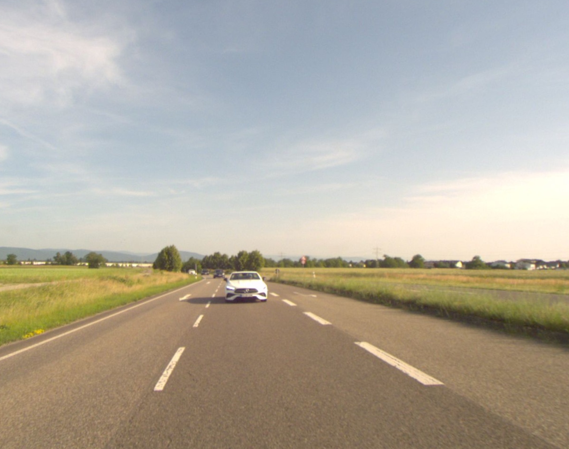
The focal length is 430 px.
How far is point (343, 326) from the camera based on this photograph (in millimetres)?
11617

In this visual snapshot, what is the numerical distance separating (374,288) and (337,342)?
1205 centimetres

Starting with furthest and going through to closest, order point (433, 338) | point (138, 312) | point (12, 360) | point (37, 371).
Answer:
1. point (138, 312)
2. point (433, 338)
3. point (12, 360)
4. point (37, 371)

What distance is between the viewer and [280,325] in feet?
39.6

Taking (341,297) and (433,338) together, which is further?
(341,297)

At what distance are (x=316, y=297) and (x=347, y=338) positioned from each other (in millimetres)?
12560

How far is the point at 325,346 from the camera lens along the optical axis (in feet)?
29.3

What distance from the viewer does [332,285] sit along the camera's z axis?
27.1 m

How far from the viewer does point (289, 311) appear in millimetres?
15807

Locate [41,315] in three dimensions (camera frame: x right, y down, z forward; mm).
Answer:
(-9184, 3411, 14801)

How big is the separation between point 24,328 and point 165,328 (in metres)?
3.97

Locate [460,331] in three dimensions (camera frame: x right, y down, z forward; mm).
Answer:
(4134, 2605, 10795)

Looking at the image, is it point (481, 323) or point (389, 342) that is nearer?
point (389, 342)

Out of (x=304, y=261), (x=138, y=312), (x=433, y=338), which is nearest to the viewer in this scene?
(x=433, y=338)

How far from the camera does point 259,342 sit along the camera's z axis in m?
9.30

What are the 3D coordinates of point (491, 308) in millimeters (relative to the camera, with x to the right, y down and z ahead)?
(5167, 2206, 11669)

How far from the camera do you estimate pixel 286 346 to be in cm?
888

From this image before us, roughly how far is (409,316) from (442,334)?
3.46 metres

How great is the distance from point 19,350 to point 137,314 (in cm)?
704

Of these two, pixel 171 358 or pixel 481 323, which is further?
pixel 481 323

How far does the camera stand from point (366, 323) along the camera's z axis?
12404 mm

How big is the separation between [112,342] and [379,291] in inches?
483

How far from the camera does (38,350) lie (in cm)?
861
